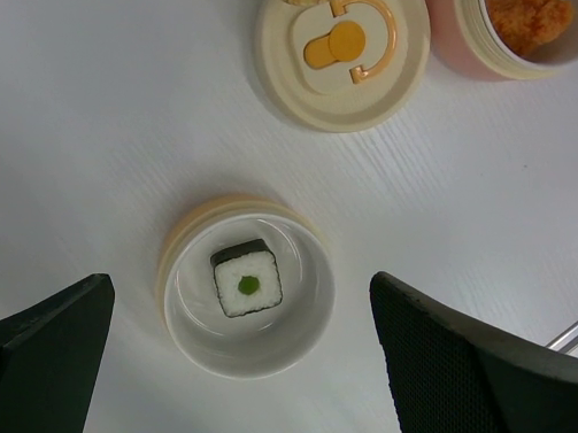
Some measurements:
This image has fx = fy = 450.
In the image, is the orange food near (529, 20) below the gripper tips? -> no
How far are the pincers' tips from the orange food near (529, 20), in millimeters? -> 266 millimetres
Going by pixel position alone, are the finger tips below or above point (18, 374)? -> above
